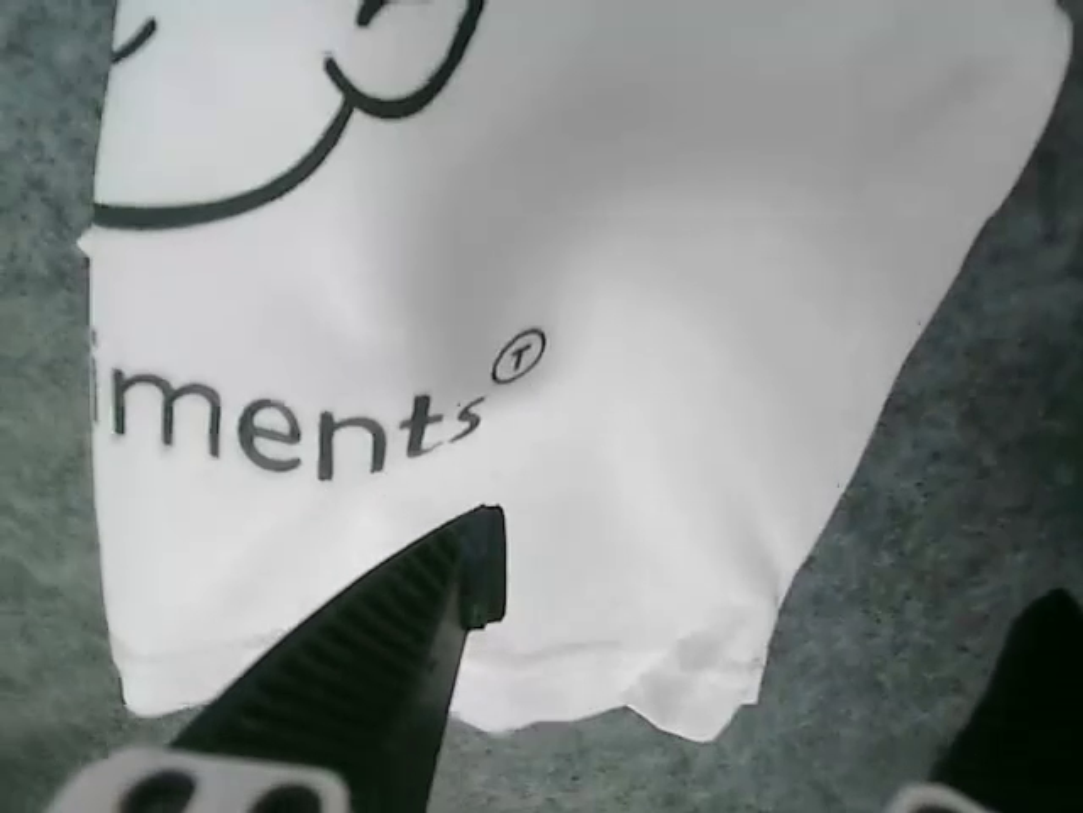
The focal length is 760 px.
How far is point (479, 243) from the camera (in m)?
0.153
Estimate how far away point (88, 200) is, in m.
0.148
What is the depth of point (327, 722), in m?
0.093
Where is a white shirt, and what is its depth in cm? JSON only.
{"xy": [510, 254], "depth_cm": 15.5}
